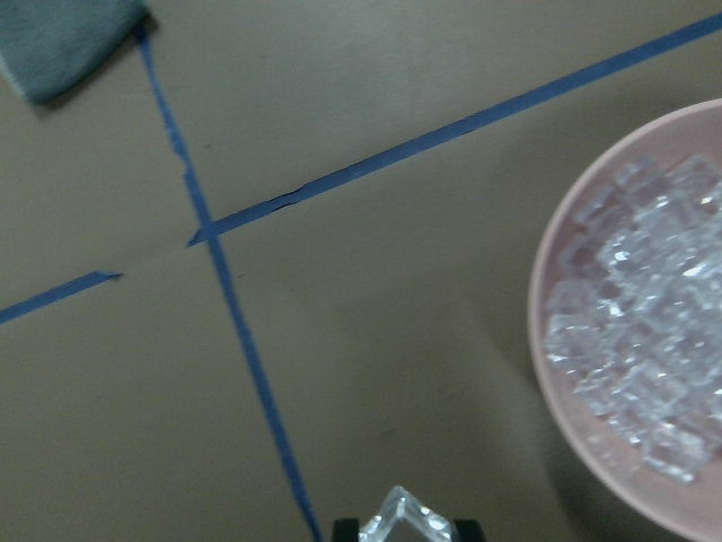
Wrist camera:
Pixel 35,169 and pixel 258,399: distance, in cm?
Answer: ~24.1 centimetres
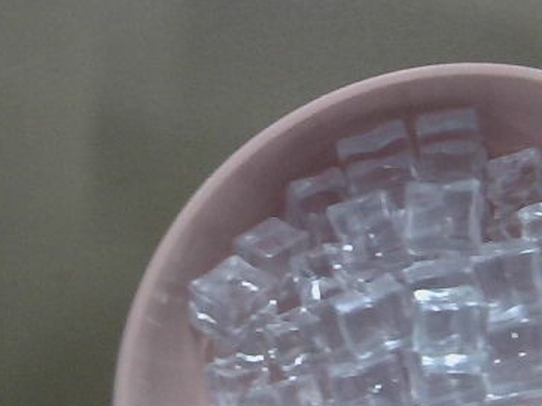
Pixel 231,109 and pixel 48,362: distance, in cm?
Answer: ~13.4 centimetres
